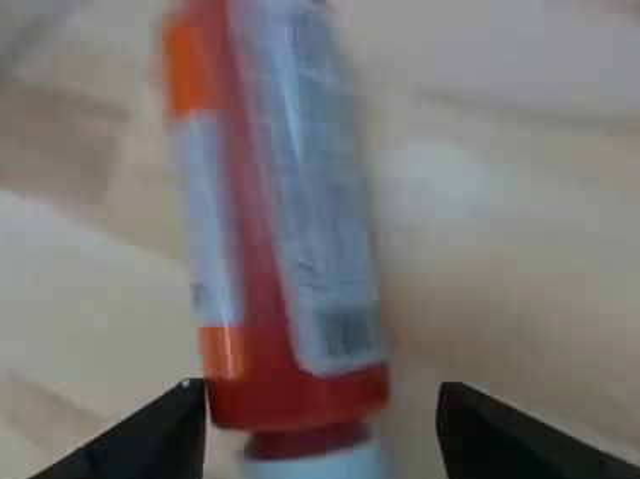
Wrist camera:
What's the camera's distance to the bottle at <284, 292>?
10.0 cm
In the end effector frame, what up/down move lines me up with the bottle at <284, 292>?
2.3 cm up
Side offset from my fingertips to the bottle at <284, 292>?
0.9 cm to the left
